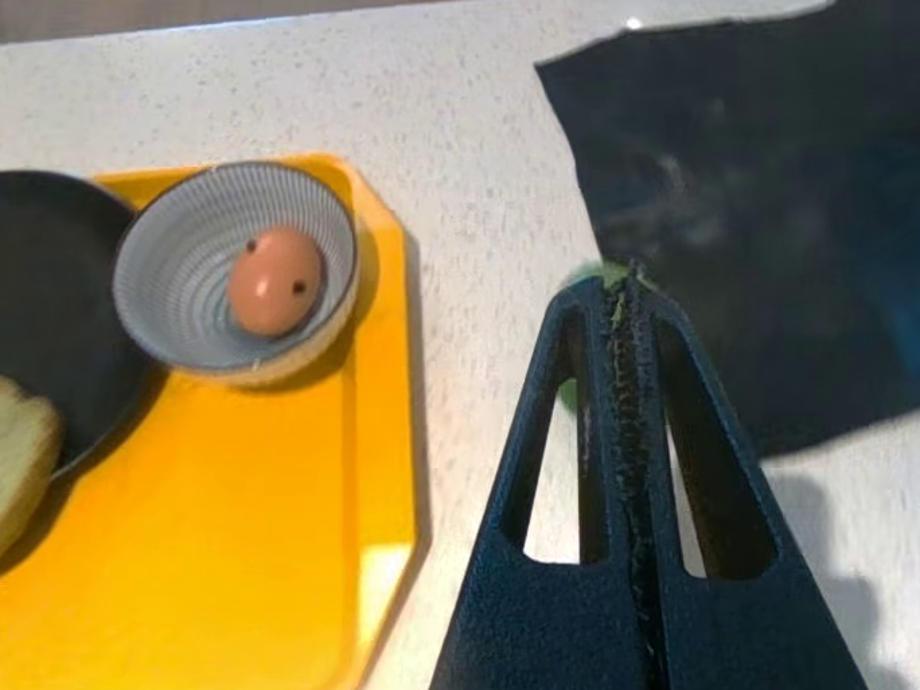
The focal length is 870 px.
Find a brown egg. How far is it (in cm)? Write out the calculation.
Position in the image: (271, 291)
Endpoints: (250, 332), (301, 231)
Apparent size = sqrt((301 - 250)^2 + (332 - 231)^2) = 113 px
Physical size: about 5.4 cm
Distance = focal length * physical size / apparent size = 870 * 5.4 / 113 = 41.6 cm
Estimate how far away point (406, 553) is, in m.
0.372
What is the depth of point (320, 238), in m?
0.422
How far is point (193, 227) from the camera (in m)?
0.432
